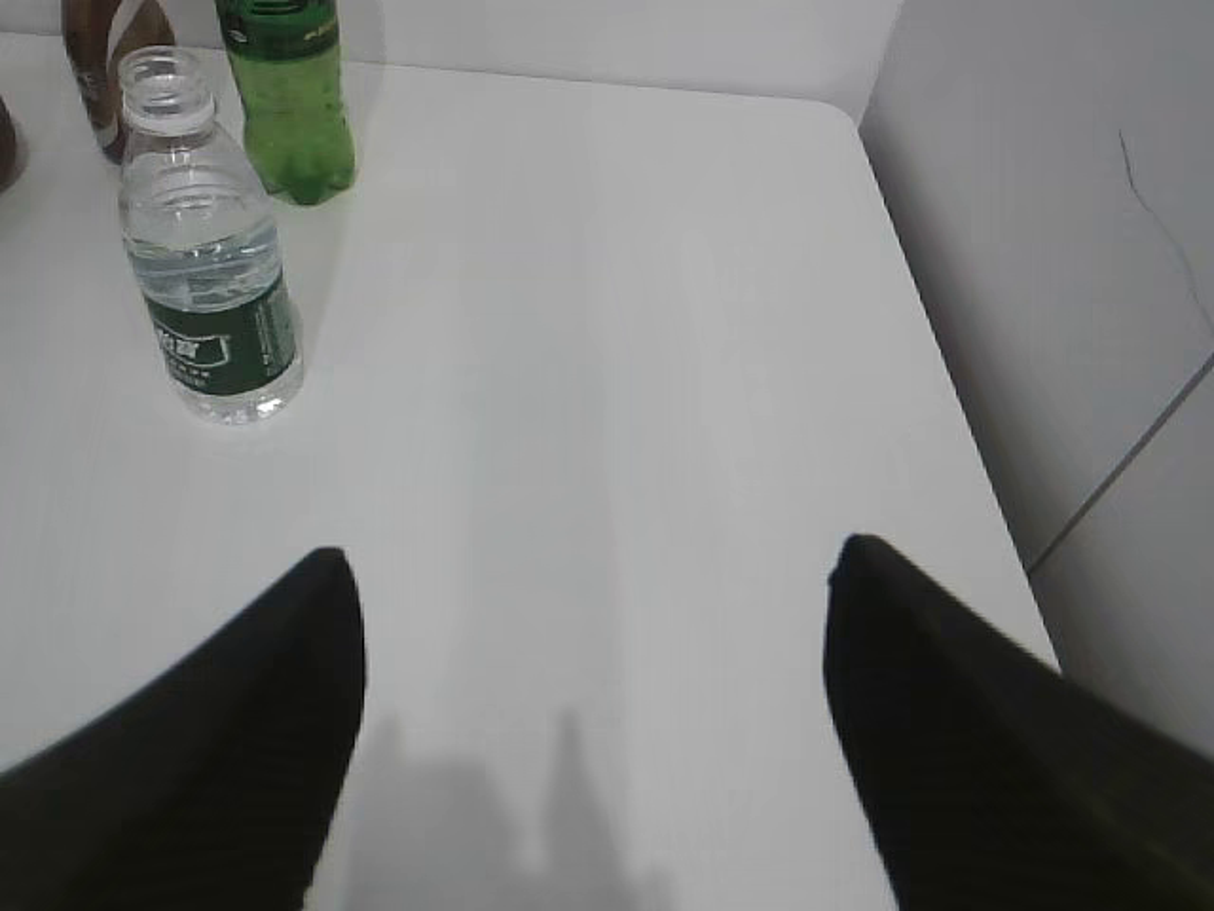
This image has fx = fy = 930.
**I'm curious how long the cestbon is. No need to be exact.**
160 millimeters.

**What's the range from the camera to the cestbon? No need to be exact.**
359 millimeters.

